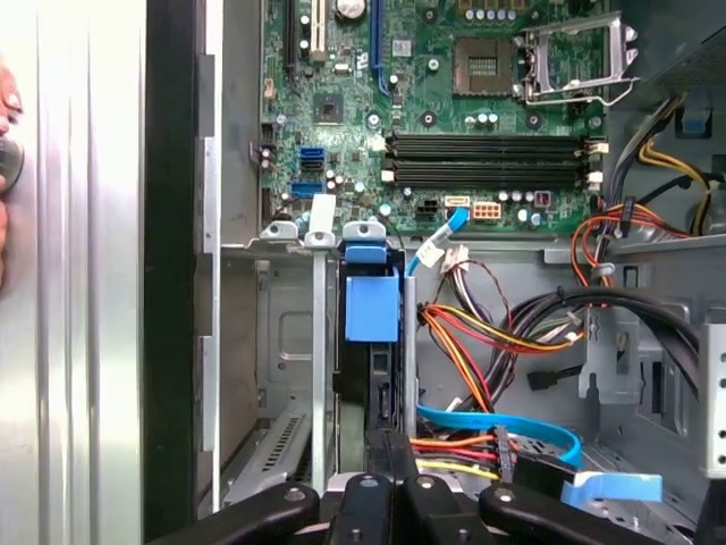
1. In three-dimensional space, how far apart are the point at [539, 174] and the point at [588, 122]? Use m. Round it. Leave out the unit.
0.05
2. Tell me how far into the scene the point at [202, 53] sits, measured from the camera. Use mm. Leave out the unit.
170
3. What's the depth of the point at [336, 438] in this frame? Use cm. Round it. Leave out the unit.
19
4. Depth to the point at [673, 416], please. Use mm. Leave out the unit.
294
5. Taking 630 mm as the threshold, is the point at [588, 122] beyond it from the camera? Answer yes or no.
No.
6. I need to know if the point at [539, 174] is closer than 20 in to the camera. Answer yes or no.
Yes.
